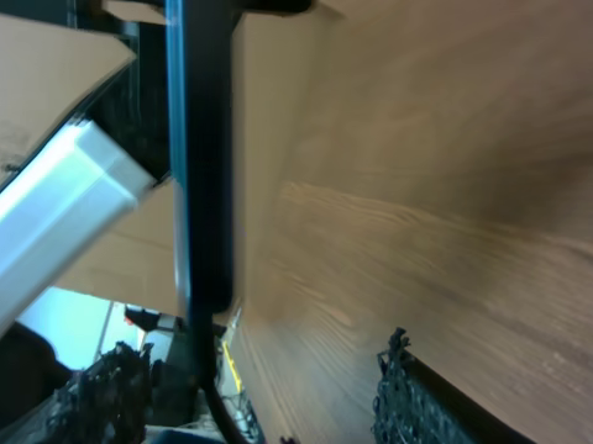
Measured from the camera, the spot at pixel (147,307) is 88 cm away.
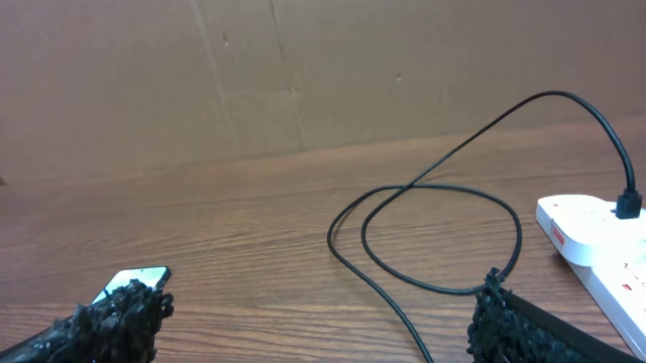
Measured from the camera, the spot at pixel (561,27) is 49 cm away.
